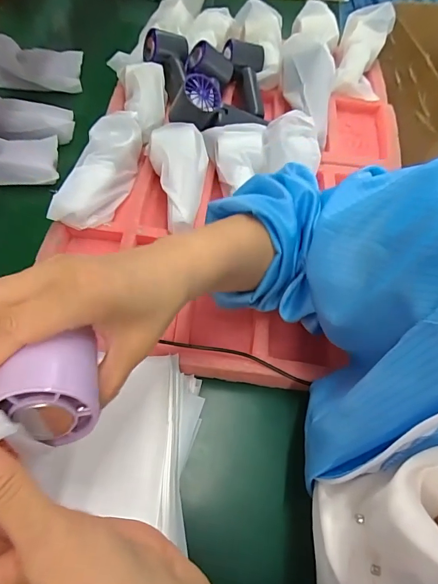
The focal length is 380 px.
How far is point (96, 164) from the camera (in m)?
0.447
